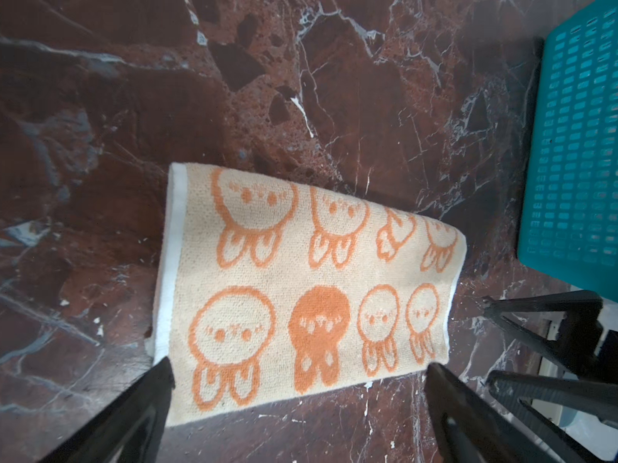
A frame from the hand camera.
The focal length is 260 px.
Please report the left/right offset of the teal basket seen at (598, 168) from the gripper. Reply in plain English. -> The arm's lateral step to align the jaws with the teal basket is 12.7 inches to the right.
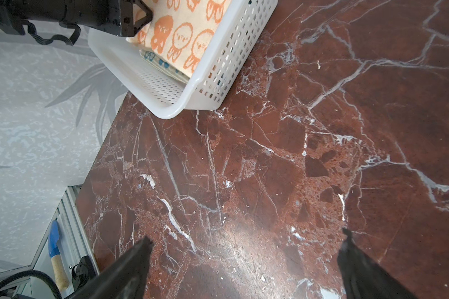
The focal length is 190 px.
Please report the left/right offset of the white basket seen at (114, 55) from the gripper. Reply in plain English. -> The arm's lateral step to align the jaws with the white basket is 9.1 inches to the left.
